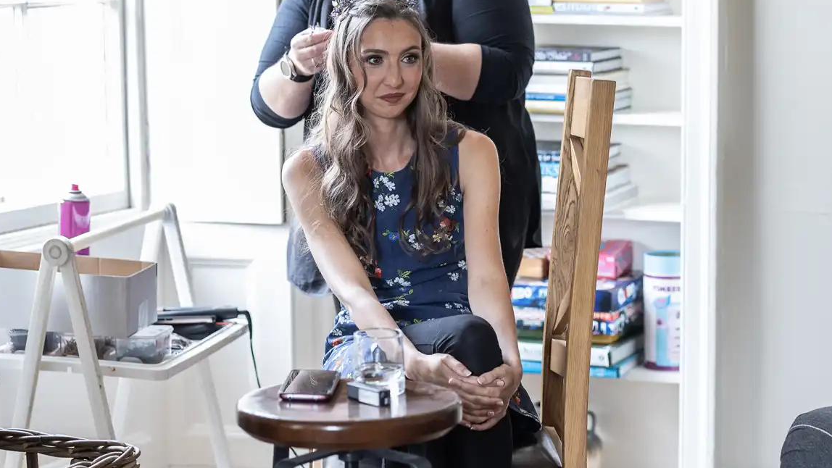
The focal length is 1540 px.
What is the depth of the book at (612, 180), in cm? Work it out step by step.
Endpoints: (541, 189), (630, 175)
Real size ~ 21.8 cm
Apparent size = sqrt((630 - 541)**2 + (189 - 175)**2) = 90 px
Distance from the camera = focal length * real size / apparent size = 1540 * 21.8 / 90 = 373.0 cm
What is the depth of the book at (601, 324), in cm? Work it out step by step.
Endpoints: (516, 326), (642, 322)
Real size ~ 30.5 cm
Apparent size = sqrt((642 - 516)**2 + (326 - 322)**2) = 126 px
Distance from the camera = focal length * real size / apparent size = 1540 * 30.5 / 126 = 372.8 cm
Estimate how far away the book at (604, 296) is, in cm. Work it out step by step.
Endpoints: (511, 298), (641, 294)
Real size ~ 31.3 cm
Apparent size = sqrt((641 - 511)**2 + (298 - 294)**2) = 130 px
Distance from the camera = focal length * real size / apparent size = 1540 * 31.3 / 130 = 370.8 cm
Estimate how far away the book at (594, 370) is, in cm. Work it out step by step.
Endpoints: (523, 371), (638, 363)
Real size ~ 27.8 cm
Apparent size = sqrt((638 - 523)**2 + (371 - 363)**2) = 115 px
Distance from the camera = focal length * real size / apparent size = 1540 * 27.8 / 115 = 372.3 cm
